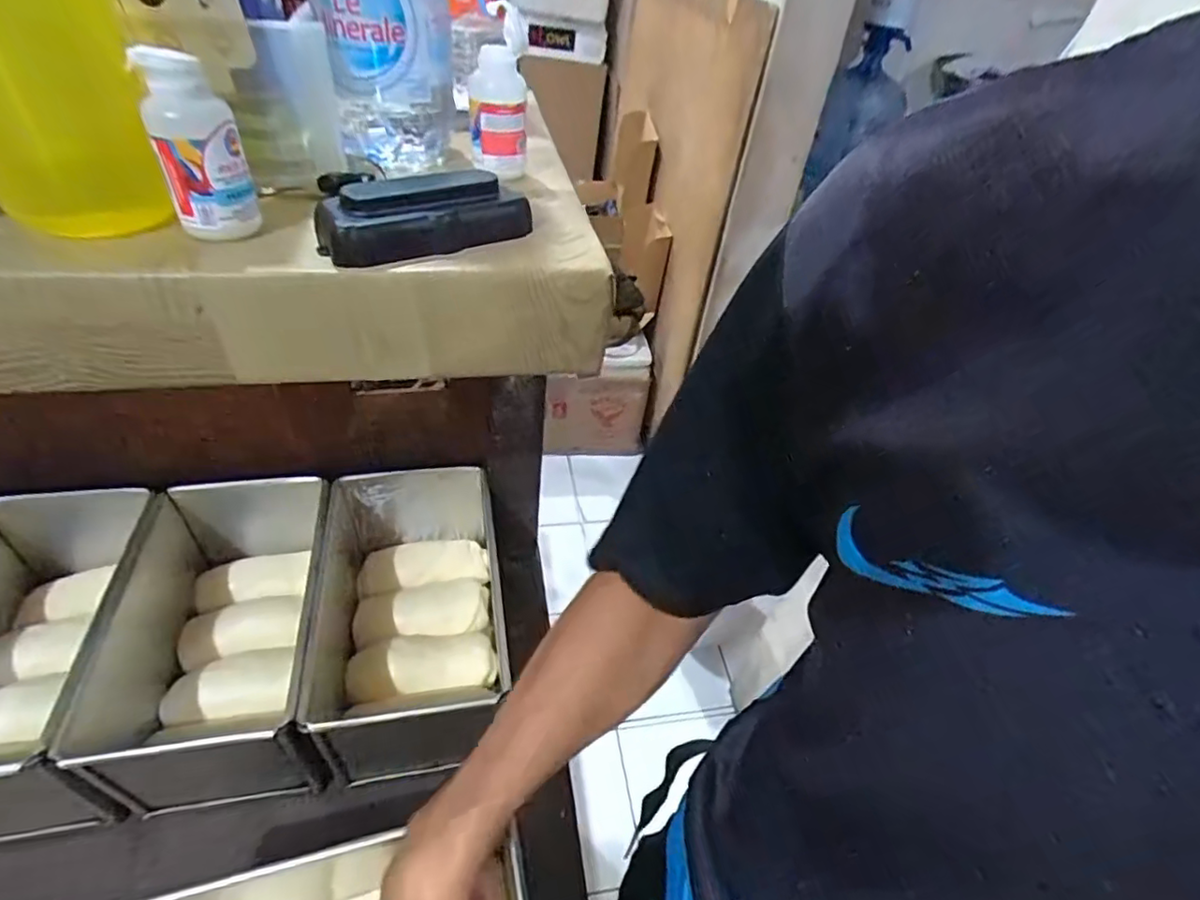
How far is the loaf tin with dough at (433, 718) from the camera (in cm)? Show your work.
Edge pixels: (403, 471), (403, 777)
Real size ≈ 30.2 cm
Size in the image = 777 - 471 = 306 px
Focal length ≈ 600 px
Distance = focal length × real size / size in the image = 600 × 30.2 / 306 = 59.2 cm
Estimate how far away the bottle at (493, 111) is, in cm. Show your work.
Edge pixels: (501, 44), (500, 178)
Real size ≈ 8.8 cm
Size in the image = √((501 - 500)² + (178 - 44)²) = 134 px
Distance = focal length × real size / size in the image = 600 × 8.8 / 134 = 39.4 cm
